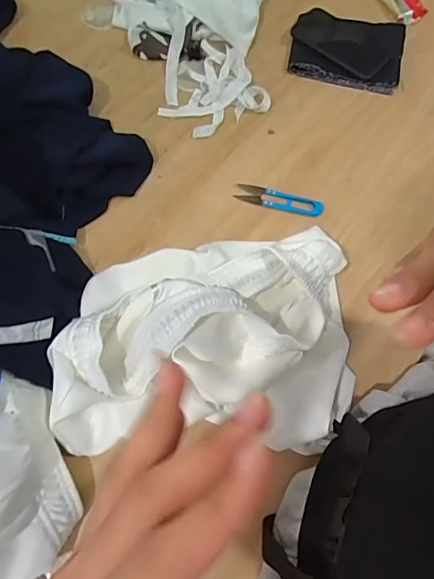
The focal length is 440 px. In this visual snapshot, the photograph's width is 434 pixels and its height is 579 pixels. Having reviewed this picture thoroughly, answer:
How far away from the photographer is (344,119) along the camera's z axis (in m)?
0.678

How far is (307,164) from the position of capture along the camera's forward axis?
641mm

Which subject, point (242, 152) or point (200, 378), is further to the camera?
point (242, 152)

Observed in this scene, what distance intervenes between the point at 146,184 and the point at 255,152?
0.166 m

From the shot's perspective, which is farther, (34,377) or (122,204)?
(122,204)

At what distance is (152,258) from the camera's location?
510 mm

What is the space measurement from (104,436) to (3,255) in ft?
0.701

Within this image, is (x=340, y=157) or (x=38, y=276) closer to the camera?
(x=38, y=276)

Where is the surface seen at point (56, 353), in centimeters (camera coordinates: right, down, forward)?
(-16.3, 6.5, 45.0)

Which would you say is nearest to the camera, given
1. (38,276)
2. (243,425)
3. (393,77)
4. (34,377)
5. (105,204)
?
(243,425)

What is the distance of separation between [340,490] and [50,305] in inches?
13.27

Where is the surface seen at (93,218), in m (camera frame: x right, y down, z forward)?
(-0.165, -0.096, 0.587)

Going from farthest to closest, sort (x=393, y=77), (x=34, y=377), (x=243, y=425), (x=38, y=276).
(x=393, y=77)
(x=38, y=276)
(x=34, y=377)
(x=243, y=425)

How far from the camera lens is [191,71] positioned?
690mm

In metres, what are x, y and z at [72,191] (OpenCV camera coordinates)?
(-0.189, -0.128, 0.572)

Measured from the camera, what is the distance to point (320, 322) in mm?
490

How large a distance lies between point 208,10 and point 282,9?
6.18 inches

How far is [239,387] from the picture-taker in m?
0.450

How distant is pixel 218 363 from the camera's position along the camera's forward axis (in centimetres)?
46.2

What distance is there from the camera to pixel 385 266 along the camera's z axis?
1.951 ft

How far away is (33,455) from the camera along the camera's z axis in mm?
411

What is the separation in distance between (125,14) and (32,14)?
166 mm

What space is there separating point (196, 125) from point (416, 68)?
369mm
